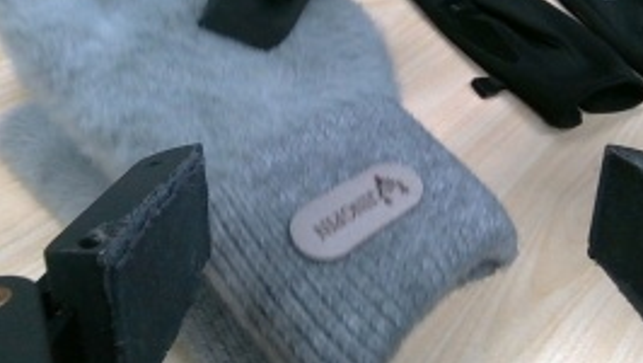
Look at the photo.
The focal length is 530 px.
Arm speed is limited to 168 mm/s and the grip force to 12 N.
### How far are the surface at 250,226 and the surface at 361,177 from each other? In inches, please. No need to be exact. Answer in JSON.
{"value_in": 1}

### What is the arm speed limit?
168 mm/s

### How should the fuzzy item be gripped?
Pinch a fold of the fabric gently and lift slowly so the knit doesn't snag or stretch.

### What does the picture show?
A soft grey knitted item with a ribbed cuff and a rounded tag lies on a pale wood-grain surface, with black items nearby and dark gripper jaws at the edges.

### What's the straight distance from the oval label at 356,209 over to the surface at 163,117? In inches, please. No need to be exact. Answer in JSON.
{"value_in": 2}

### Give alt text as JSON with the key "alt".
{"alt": "A fuzzy grey knitted item with a ribbed cuff and an oval tag on a light wooden surface, seen between dark gripper jaws"}

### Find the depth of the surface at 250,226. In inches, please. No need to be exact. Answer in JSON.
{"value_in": 5}

